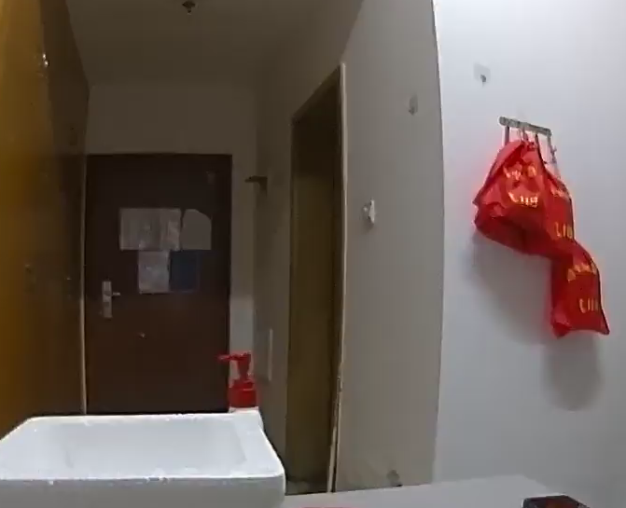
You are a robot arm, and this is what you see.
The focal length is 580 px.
Along the viewing direction, how far away is point (107, 181)? Answer in a sentence. -> Along the camera's viewing axis, point (107, 181) is 3.92 m out.
Along the viewing direction, how far away is point (205, 180)? Answer in a sentence. -> Along the camera's viewing axis, point (205, 180) is 4.11 m out.
Along the viewing direction, how far away is point (7, 72)? Answer in a sentence. -> Along the camera's viewing axis, point (7, 72) is 1.59 m out.
Along the viewing direction, how far away is point (275, 412)? Answer in a sentence. -> Along the camera's viewing axis, point (275, 412) is 3.35 m out.
Along the viewing direction, how far away is point (570, 224)? Answer in a sentence. -> Along the camera's viewing axis, point (570, 224) is 1.62 m out.
